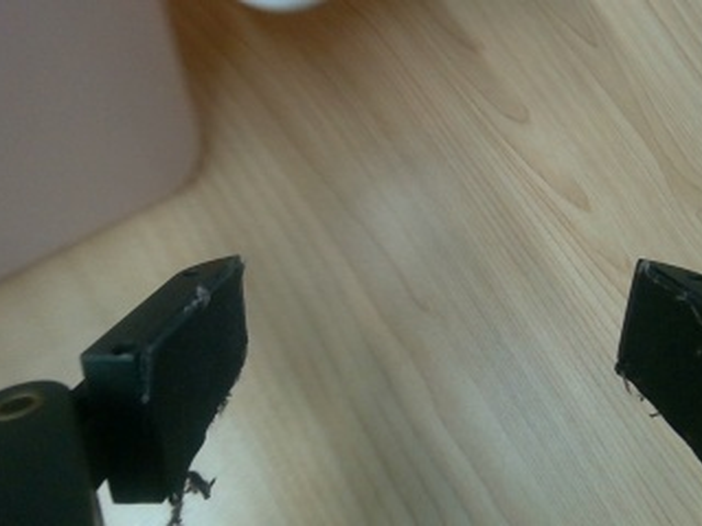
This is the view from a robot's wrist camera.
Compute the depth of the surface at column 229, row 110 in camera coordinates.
About 20.0 cm.
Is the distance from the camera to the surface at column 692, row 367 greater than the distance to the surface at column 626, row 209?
no
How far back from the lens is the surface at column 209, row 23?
About 20.8 cm from the camera.
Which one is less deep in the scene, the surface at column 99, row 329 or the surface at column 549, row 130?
the surface at column 99, row 329
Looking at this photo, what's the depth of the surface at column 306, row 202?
I'd say 19.6 cm.
